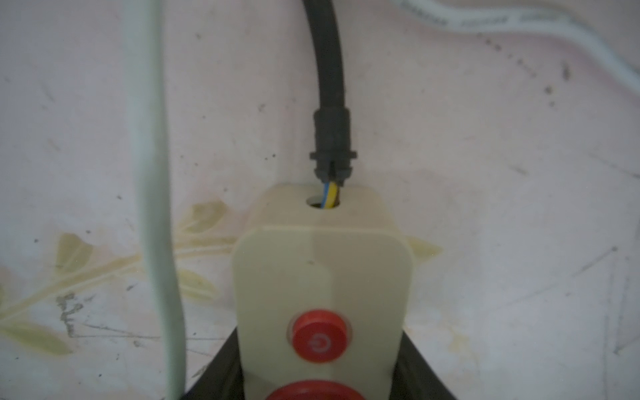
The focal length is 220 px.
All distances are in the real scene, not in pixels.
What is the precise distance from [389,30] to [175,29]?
0.207ft

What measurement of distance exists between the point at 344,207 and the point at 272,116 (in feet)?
0.121

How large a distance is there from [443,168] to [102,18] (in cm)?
11.4

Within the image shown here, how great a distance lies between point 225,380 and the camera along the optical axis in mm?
61

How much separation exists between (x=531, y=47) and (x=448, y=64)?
24mm

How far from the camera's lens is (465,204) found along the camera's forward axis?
84mm

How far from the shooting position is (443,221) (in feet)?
0.284

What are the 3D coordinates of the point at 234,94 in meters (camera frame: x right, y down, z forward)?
(-0.027, -0.031, 0.072)

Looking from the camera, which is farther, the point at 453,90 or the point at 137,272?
the point at 137,272

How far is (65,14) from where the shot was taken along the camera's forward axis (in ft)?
0.205

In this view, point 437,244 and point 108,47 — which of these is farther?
point 437,244

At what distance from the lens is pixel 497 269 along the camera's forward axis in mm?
93

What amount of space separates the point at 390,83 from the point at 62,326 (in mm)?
171

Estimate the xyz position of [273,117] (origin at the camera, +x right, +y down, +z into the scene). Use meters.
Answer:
(-0.015, -0.024, 0.075)

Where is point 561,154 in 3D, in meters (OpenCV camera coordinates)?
(0.085, -0.014, 0.078)

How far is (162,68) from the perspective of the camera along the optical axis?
69 mm

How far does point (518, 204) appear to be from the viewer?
0.275ft

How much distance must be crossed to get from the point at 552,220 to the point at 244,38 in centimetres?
12.5

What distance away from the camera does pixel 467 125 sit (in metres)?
0.075

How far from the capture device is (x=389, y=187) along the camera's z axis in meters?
0.083

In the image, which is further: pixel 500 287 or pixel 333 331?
pixel 500 287
